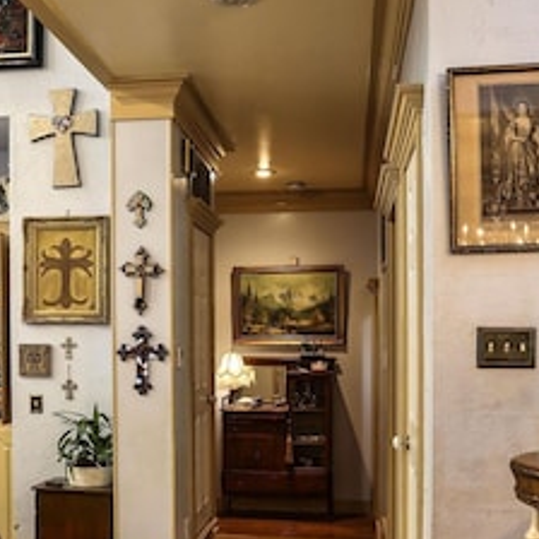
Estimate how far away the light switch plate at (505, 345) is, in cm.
202.0
